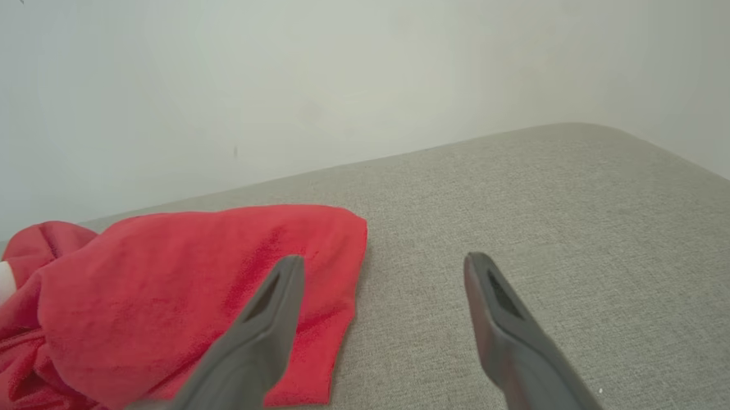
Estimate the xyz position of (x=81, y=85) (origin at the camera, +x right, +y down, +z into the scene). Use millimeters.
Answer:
(-382, -159, 582)

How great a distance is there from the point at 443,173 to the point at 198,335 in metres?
0.268

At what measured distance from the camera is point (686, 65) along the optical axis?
23.52 inches

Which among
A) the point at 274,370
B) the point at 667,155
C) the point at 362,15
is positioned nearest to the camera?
the point at 274,370

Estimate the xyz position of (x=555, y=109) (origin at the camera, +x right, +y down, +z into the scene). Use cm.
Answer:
(29.8, -15.0, 62.1)

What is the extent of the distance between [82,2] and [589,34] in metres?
0.680

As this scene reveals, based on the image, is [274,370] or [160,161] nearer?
[274,370]

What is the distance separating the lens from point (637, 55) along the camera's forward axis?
0.592 meters

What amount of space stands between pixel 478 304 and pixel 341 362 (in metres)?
0.140

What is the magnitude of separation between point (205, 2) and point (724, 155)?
0.862 m

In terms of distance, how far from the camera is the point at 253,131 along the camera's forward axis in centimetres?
61.8

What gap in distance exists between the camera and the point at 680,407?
152 mm

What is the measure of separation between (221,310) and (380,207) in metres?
0.176

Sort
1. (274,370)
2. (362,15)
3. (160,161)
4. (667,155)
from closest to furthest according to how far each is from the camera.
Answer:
(274,370)
(667,155)
(362,15)
(160,161)

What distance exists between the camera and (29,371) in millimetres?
188

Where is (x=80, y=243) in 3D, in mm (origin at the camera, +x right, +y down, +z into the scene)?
(-177, 24, 258)

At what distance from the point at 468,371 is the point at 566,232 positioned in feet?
0.449

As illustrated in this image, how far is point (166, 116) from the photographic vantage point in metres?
0.603

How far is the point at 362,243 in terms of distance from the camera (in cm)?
25.6

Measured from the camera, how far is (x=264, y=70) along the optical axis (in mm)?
587

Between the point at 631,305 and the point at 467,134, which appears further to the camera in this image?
the point at 467,134

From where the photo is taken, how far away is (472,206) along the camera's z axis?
321 mm

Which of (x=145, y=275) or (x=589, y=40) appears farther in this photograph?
(x=589, y=40)
